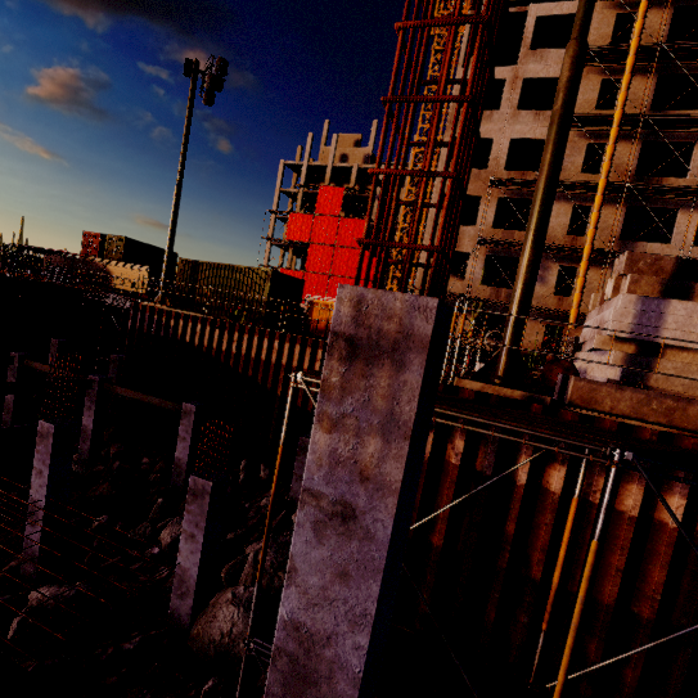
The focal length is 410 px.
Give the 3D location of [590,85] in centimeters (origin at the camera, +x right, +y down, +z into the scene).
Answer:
(1577, -1711, 2714)

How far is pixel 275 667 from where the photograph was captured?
252 cm

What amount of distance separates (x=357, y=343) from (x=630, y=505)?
5.50 metres

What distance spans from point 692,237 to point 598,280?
555 centimetres

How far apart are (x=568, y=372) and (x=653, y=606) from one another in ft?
19.5

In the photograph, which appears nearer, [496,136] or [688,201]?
[688,201]

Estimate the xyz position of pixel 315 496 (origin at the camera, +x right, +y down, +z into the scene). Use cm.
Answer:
(-20, 90, 245)

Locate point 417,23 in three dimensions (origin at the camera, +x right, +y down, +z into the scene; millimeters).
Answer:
(380, -1785, 2353)

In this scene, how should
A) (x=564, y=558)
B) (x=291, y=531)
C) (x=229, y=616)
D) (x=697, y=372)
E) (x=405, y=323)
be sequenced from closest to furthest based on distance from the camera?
(x=405, y=323) → (x=564, y=558) → (x=697, y=372) → (x=229, y=616) → (x=291, y=531)

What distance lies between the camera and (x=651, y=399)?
664cm

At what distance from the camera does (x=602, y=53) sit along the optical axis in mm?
25941

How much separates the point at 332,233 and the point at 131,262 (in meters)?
27.0

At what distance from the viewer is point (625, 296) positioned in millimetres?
8455

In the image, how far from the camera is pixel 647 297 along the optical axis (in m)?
8.31

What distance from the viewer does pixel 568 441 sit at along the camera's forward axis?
173 inches

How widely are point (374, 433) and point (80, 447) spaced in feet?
63.4

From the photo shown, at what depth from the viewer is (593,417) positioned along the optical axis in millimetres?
5863

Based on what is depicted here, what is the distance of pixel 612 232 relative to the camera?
26104mm

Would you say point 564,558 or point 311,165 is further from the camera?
point 311,165

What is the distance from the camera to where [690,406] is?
21.1ft

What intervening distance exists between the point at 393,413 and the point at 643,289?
9.02 m

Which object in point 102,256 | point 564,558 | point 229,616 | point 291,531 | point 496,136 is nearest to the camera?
point 564,558

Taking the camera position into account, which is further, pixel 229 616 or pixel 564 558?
pixel 229 616
